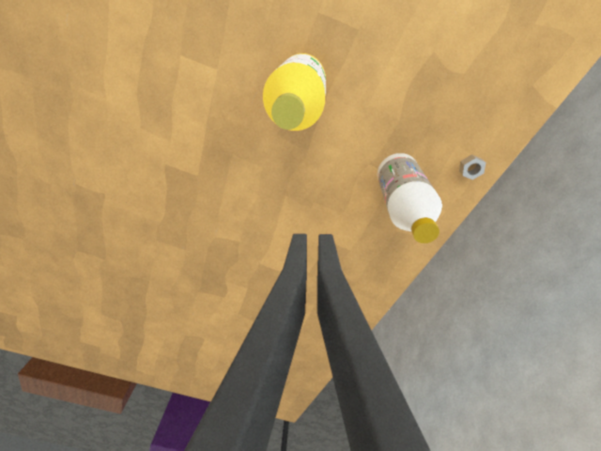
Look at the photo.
> How far into the scene is the spot at [72, 361], counting from the camera in millimetres?
907
> Find how much deeper the spot at [597, 409] is than the bottle at [298, 85] in this image. I need it in millimetres.
258
> Out of the spot at [446, 193] and the spot at [486, 57], which one is the farther away?
spot at [446, 193]
> What's the range from the camera to the nut at [476, 170] in millimetres?
486
> I need to know which of the spot at [416, 42] and the spot at [572, 122] is farther from the camera.
spot at [572, 122]
> What's the length of the vector from the spot at [446, 193] to the bottle at [298, 85] in millimetres?
353
> camera to the spot at [190, 85] distance pls
I need it in millimetres.
457
